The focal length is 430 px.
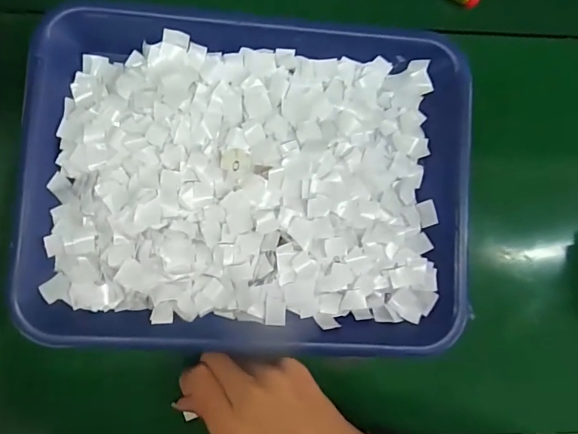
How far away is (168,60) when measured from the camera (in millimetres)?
320

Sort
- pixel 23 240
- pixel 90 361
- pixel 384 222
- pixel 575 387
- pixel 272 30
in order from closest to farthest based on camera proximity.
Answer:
pixel 23 240, pixel 272 30, pixel 384 222, pixel 575 387, pixel 90 361

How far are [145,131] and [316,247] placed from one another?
15.9 centimetres

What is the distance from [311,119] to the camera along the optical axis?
345mm

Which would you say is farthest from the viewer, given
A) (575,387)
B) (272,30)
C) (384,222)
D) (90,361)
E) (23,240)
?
(90,361)

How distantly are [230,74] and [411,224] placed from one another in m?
0.190

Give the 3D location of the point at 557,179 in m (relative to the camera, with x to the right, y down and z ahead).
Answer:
(0.433, -0.064, 0.736)

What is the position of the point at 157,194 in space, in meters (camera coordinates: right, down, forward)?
(-0.102, -0.017, 0.320)

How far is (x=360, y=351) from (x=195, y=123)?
214 millimetres

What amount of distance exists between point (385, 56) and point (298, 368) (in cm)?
25.0

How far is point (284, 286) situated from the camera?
333 millimetres

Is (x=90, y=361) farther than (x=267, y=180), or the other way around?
(x=90, y=361)

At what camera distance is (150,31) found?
31.0cm

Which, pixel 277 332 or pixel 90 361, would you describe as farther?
pixel 90 361

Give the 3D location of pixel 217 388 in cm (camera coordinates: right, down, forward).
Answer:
(-4.9, 11.4, 29.2)

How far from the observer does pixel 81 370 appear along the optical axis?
0.487 metres

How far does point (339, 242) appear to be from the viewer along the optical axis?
13.40 inches

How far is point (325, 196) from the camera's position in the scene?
336 millimetres

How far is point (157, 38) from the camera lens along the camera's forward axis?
31.2cm

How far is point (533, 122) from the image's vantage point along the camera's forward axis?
2.528ft

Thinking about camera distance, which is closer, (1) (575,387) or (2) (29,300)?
(2) (29,300)

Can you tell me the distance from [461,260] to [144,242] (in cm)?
24.1

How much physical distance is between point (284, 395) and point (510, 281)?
1.094 feet
